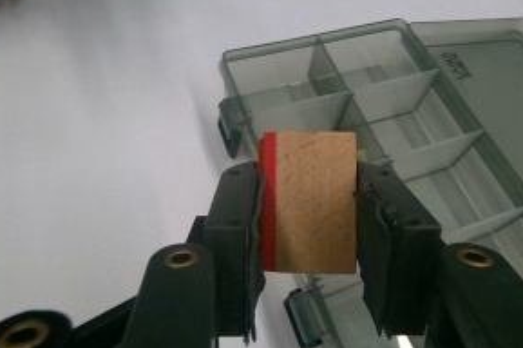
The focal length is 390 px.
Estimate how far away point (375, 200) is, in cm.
7.6
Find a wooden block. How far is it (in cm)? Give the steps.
Position in the image: (310, 200)
Edges: (308, 131), (308, 272)
Size in pixels = 272 - 131 = 141 px
Real size: about 3.0 cm
Distance from the camera = focal length * real size / size in pixels = 390 * 3.0 / 141 = 8.3 cm
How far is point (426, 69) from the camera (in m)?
0.258
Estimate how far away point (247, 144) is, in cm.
22.6
